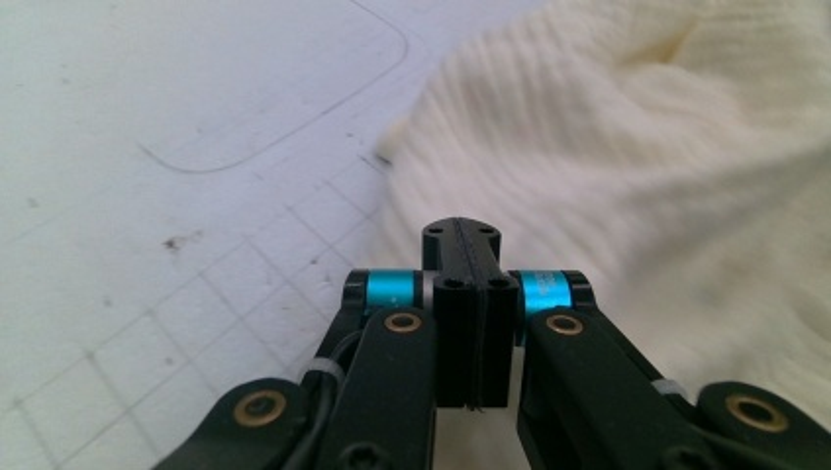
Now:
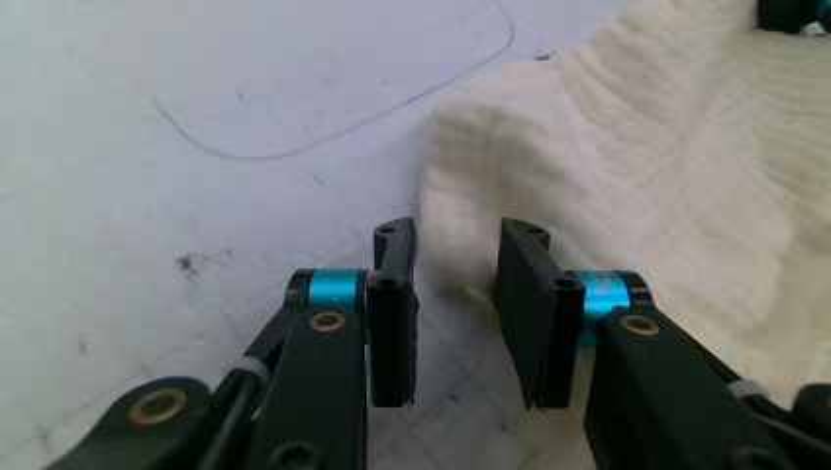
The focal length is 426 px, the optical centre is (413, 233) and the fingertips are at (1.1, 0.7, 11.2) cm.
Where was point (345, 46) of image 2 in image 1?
[274, 82]
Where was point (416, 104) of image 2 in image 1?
[331, 113]
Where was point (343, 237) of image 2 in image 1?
[280, 212]
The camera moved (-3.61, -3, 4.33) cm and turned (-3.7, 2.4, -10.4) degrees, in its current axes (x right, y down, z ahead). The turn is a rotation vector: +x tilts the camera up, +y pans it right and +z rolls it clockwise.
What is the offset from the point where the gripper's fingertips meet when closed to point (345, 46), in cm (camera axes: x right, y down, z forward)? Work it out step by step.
In image 1: (274, 82)
Lens distortion: small
With the camera's turn undone = (274, 82) rotated by (3.7, -2.4, 10.4) degrees = (283, 23)
Parallax in x = 283 - 345 = -62 px
Pixels from centre = 283 - 413 = -130 px
Depth = (focal length × move right - pixels from centre × move ahead) / parallax = (426 × (-3.61) - (-130) × 4.33) / (-62) = (-1537.86 - (-562.9)) / (-62) = -974.96 / (-62) = 15.7 cm
Right of the camera = (x - centre x) × depth / focal length = (345 - 413) × 15.7 / 426 = -2.5 cm
Down from the camera = (y - centre y) × depth / focal length = (46 - 233) × 15.7 / 426 = -6.9 cm
From the fingertips = (right, down, depth) - fingertips = (-2.5, -6.9, 15.7) - (1.1, 0.7, 11.2) = (-3.6, -7.6, 4.5) cm
If I closed now, would that point be between the fingertips? no
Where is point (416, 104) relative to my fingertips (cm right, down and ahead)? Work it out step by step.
In image 1: (331, 113)
Lens distortion: small
With the camera's turn undone = (331, 113) rotated by (3.7, -2.4, 10.4) degrees = (337, 67)
Parallax in x = 337 - 416 = -79 px
Pixels from centre = 337 - 413 = -76 px
Depth = (focal length × move right - pixels from centre × move ahead) / parallax = (426 × (-3.61) - (-76) × 4.33) / (-79) = (-1537.86 - (-329.08)) / (-79) = -1208.78 / (-79) = 15.3 cm
Right of the camera = (x - centre x) × depth / focal length = (416 - 413) × 15.3 / 426 = 0.1 cm
Down from the camera = (y - centre y) × depth / focal length = (104 - 233) × 15.3 / 426 = -4.6 cm
From the fingertips = (right, down, depth) - fingertips = (0.1, -4.6, 15.3) - (1.1, 0.7, 11.2) = (-1.0, -5.3, 4.1) cm
If I closed now, would that point be between the fingertips? no
